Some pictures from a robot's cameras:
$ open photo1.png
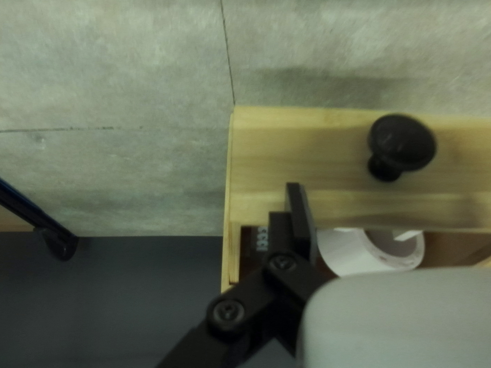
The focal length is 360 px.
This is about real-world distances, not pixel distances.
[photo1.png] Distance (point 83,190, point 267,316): 44.4 cm
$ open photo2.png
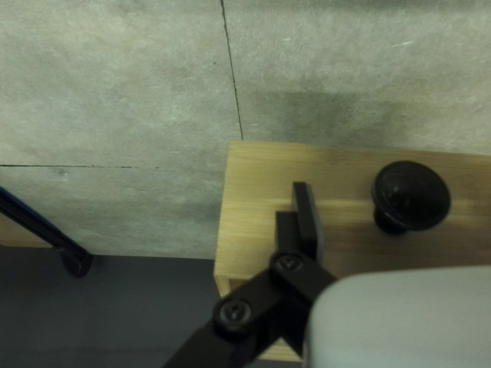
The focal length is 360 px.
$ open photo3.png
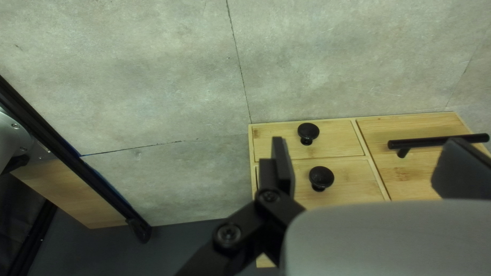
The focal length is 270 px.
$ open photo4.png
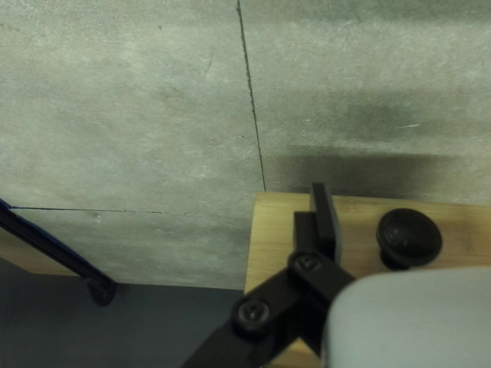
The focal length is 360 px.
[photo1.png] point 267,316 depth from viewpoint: 10.1 cm
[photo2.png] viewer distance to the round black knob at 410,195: 16.1 cm
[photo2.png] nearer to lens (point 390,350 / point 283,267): point 390,350
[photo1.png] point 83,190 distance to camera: 48.6 cm
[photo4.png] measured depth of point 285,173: 32.5 cm
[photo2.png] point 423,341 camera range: 6.5 cm
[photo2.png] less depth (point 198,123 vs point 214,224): point 198,123
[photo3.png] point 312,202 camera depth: 34.6 cm
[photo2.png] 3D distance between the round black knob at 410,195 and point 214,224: 37.0 cm
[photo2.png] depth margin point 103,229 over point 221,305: 46.4 cm
